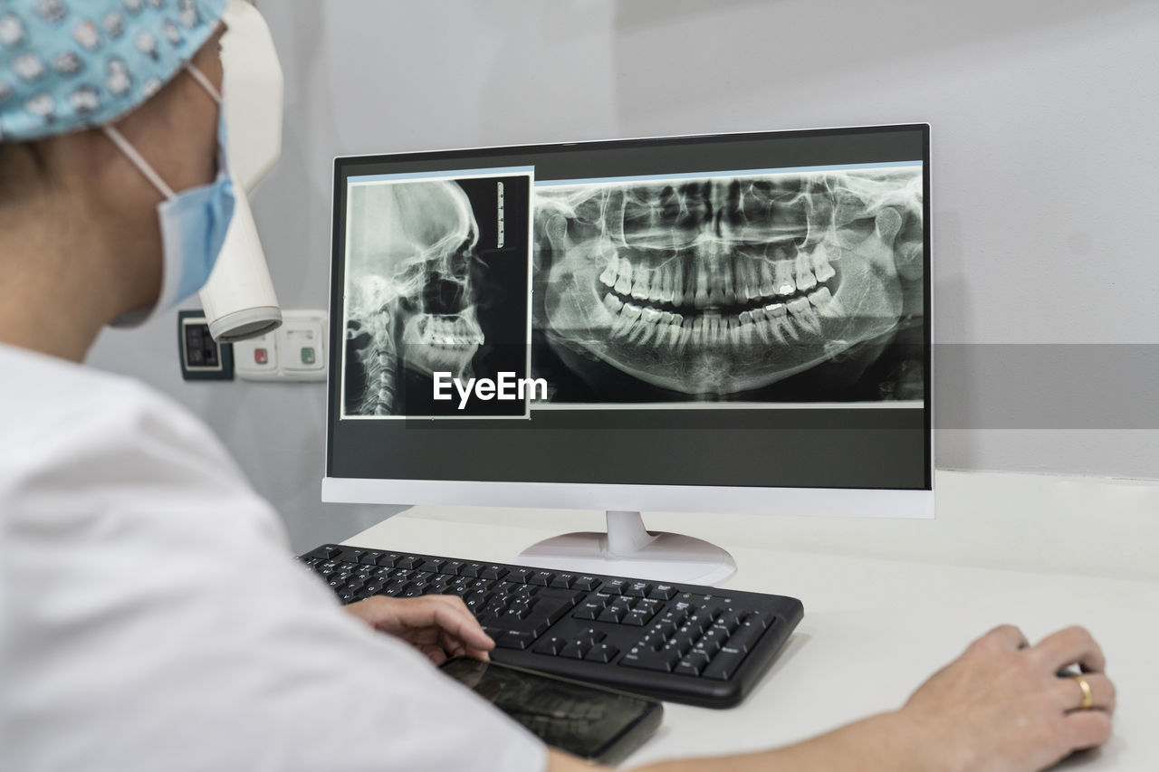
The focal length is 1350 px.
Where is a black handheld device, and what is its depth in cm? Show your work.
Pixel: (563, 709)
Opposite edges: (443, 669), (649, 736)
Size in the image = √((649 − 443)² + (736 − 669)²) = 217 px
Physical size ≈ 13.9 cm
Depth = focal length × physical size ÷ size in the image = 1350 × 13.9 ÷ 217 = 86.5 cm
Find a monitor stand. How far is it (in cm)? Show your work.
Pixel: (632, 554)
Opposite edges: (528, 548), (733, 564)
Size in the image = √((733 − 528)² + (564 − 548)²) = 206 px
Physical size ≈ 18.6 cm
Depth = focal length × physical size ÷ size in the image = 1350 × 18.6 ÷ 206 = 121.9 cm
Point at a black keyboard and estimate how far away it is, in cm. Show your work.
Pixel: (591, 620)
Opposite edges: (299, 557), (772, 659)
Size in the image = √((772 − 299)² + (659 − 557)²) = 484 px
Physical size ≈ 35.3 cm
Depth = focal length × physical size ÷ size in the image = 1350 × 35.3 ÷ 484 = 98.5 cm
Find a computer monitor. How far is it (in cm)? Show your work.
Pixel: (637, 333)
Opposite edges: (331, 342), (930, 323)
Size in the image = √((930 − 331)² + (342 − 323)²) = 599 px
Physical size ≈ 52.3 cm
Depth = focal length × physical size ÷ size in the image = 1350 × 52.3 ÷ 599 = 117.9 cm
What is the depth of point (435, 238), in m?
1.23
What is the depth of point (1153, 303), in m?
1.31
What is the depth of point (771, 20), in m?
1.41
